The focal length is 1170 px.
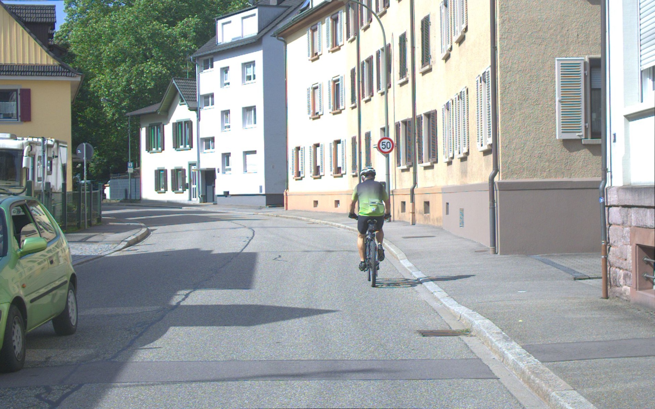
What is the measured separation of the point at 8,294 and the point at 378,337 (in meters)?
3.75

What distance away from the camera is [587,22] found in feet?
72.3

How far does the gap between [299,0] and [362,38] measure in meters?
28.4

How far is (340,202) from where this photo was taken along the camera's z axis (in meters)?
53.8

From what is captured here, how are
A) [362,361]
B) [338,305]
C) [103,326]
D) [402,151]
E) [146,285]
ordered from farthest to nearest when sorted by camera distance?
[402,151]
[146,285]
[338,305]
[103,326]
[362,361]

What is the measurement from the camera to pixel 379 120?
150ft

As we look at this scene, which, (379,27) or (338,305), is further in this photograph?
(379,27)

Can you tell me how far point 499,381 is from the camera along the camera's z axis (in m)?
9.04

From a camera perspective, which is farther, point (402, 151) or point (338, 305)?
point (402, 151)

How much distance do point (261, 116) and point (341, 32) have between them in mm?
21389

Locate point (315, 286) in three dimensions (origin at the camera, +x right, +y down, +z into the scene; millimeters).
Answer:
(-146, 1268, 17350)

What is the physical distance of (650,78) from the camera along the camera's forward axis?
41.6ft

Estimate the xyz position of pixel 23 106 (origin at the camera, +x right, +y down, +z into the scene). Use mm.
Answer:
(-12141, -3740, 47005)

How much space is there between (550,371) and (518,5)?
14.2 m

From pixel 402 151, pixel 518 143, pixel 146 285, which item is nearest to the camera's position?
pixel 146 285

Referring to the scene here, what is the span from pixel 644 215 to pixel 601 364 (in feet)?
11.8

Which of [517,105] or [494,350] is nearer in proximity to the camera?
[494,350]

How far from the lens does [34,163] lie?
40.8 metres

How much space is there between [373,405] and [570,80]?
15.0 metres

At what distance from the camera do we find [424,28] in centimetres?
3697

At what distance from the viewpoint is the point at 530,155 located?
22.1 metres

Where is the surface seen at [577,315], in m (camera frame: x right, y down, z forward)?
(2.60, 1.18, 12.01)

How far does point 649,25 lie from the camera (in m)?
12.7
